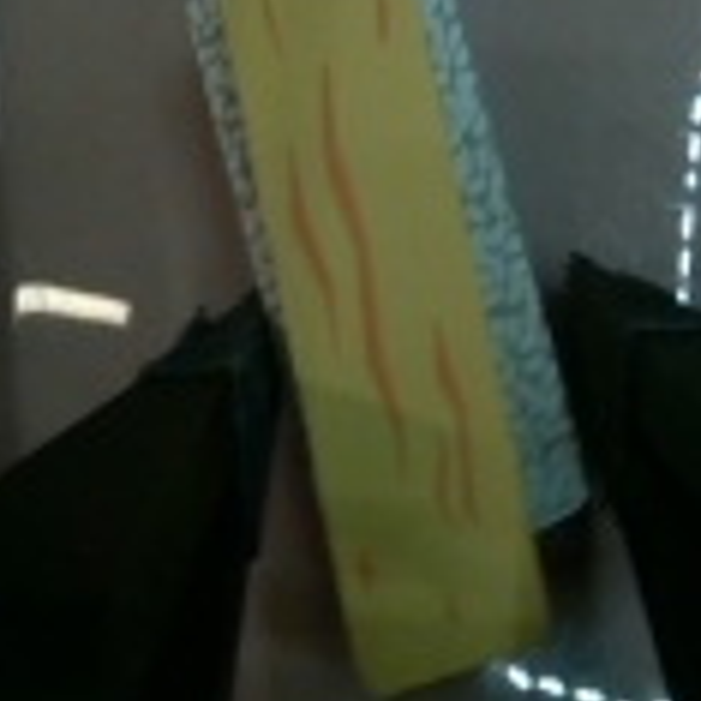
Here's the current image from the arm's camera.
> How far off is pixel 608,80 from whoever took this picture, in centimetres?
13.9 centimetres
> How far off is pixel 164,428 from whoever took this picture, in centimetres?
10.2 centimetres
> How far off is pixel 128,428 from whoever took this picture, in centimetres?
10.2 centimetres
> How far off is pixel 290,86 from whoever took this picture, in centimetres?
12.3 centimetres
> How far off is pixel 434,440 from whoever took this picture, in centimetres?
12.4 centimetres
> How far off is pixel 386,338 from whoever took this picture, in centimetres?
12.3 centimetres
